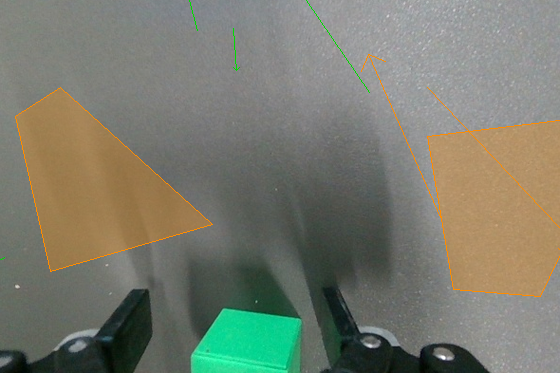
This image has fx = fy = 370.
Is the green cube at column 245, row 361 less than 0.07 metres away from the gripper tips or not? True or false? True.
